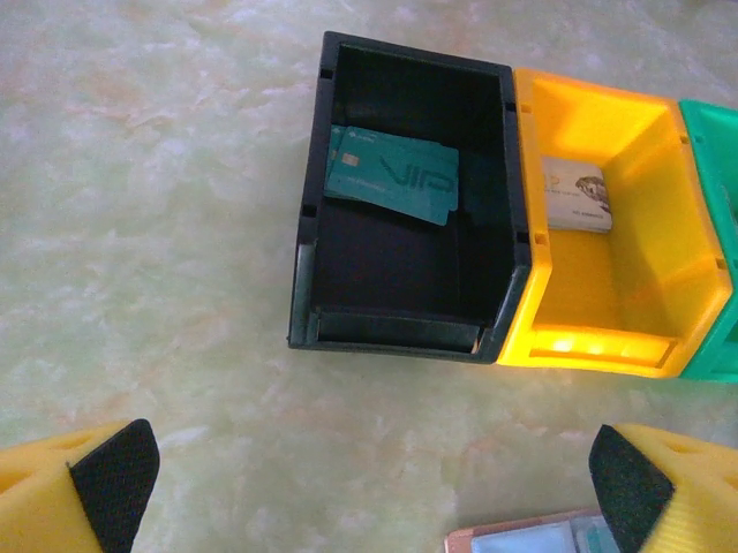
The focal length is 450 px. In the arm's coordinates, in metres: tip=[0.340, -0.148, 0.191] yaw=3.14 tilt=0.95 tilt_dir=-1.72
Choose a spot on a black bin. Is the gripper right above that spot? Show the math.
Black bin: pixel (390, 282)
Where the gripper would land: (312, 455)
Error right in the picture ≈ 0.043 m
Error up in the picture ≈ 0.106 m
Picture right, in the arm's axes = (cos(yaw), sin(yaw)) = (cos(3.14), sin(3.14)) = (-1.000, 0.002)
Picture up, in the arm's axes = (-sin(yaw), cos(yaw)) = (-0.002, -1.000)
Move = error right × picture right + error up × picture up = 0.043 × (-1.000, 0.002) + 0.106 × (-0.002, -1.000) = (-0.043, -0.106) m
New position = tip + move = (0.340, -0.148) + (-0.043, -0.106) = (0.297, -0.254) m
Distance to move = √((-0.043)² + (-0.106)²) = 0.114 m
Lined up (within 0.02 m)? 0.114 ≥ 0.02, so no
